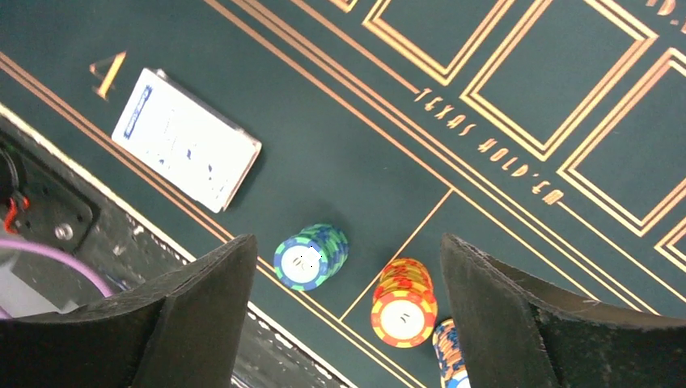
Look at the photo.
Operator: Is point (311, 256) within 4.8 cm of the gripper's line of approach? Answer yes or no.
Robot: no
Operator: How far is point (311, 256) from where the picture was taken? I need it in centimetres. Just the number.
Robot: 24.6
